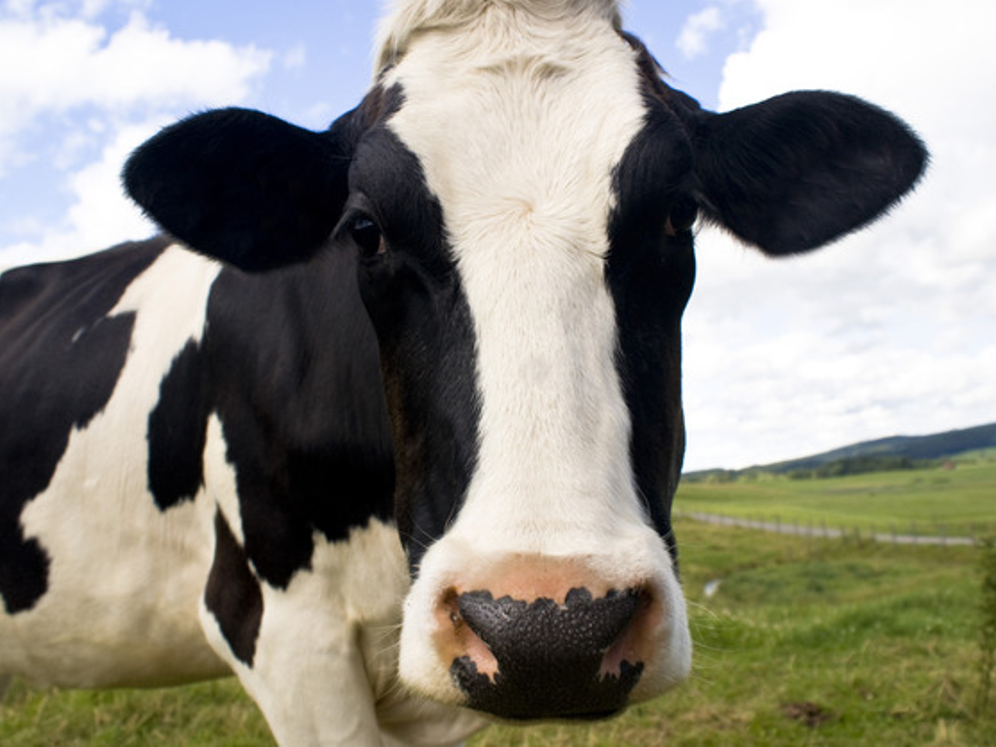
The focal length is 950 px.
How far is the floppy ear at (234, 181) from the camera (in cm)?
76.0
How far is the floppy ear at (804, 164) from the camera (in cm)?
76.0
